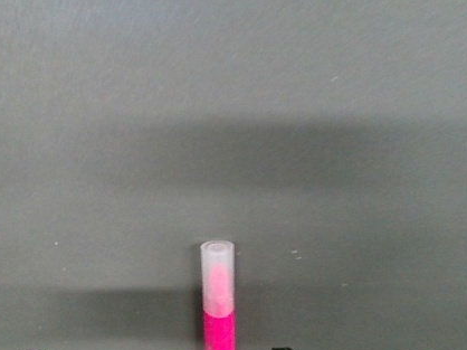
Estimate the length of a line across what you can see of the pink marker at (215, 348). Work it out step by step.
Real span ≈ 1.6 cm
Endpoints: (204, 348), (234, 348)
Apparent span = 234 - 204 = 30 px
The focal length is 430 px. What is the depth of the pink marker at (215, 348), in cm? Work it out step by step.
Depth = focal length × real span / apparent span = 430 × 1.6 / 30 = 22.9 cm
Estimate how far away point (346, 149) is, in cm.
19.9
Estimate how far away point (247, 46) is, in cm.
18.2
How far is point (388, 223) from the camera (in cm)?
21.4
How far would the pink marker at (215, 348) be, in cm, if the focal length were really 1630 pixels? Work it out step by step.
Depth = focal length × real span / apparent span = 1630 × 1.6 / 30 = 86.9 cm
